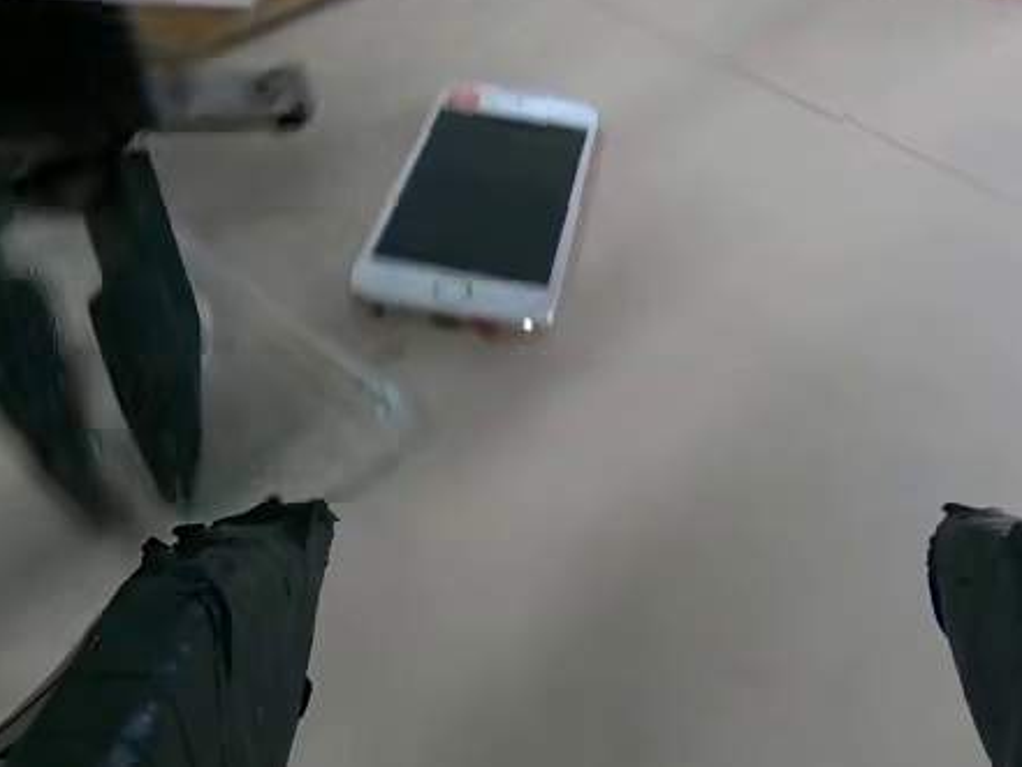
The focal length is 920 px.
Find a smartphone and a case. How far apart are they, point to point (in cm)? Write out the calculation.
Smartphone: at (485, 205), depth ≈ 26.2 cm
Case: at (302, 408), depth ≈ 21.2 cm
Offset across the image ≈ 7.3 cm
Depth offset = 26.2 - 21.2 = 5.0 cm
Straight-line distance = √(offset across the image² + depth offset²) = √(7.3² + 5.0²) = 8.8 cm
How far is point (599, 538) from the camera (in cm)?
19.5
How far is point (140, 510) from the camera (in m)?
0.188
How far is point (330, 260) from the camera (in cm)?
24.8
